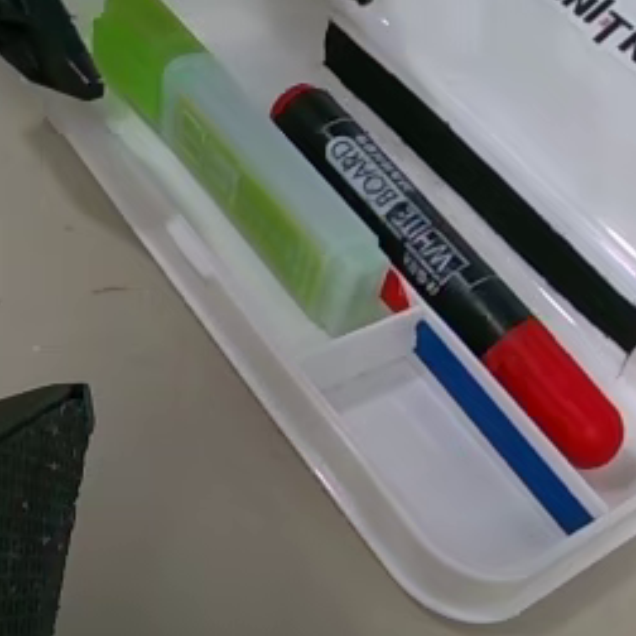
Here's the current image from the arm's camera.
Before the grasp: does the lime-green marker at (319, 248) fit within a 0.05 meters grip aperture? Yes.
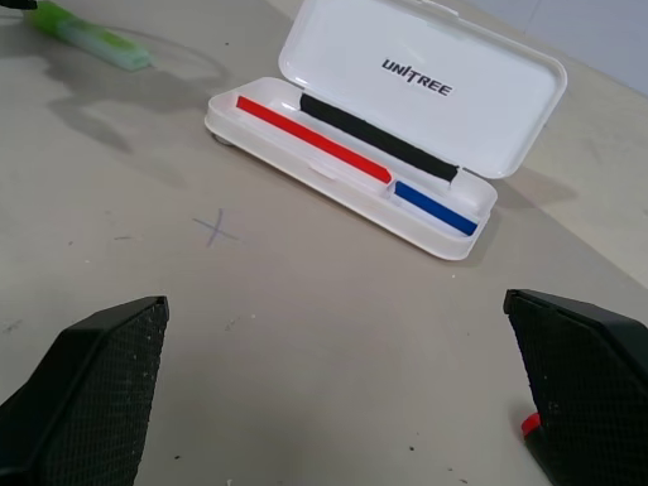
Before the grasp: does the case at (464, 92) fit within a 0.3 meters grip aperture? Yes.
